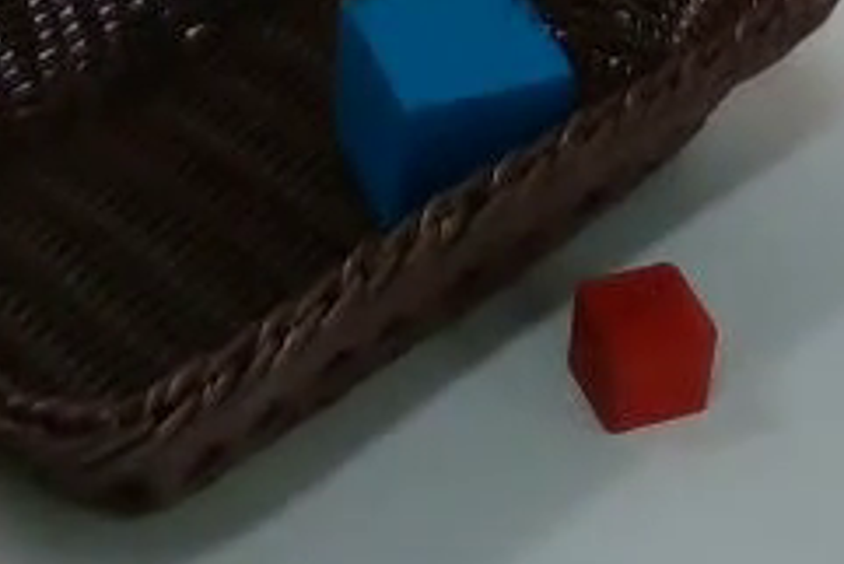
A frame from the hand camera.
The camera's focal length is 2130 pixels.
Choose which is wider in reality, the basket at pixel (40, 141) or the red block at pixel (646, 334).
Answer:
basket
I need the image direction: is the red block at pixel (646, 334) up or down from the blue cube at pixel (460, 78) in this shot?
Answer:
down
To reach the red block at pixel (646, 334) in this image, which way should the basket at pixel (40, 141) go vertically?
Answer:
down
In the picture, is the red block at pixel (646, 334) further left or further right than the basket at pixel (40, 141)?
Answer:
right
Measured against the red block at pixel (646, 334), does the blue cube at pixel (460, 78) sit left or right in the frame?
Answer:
left
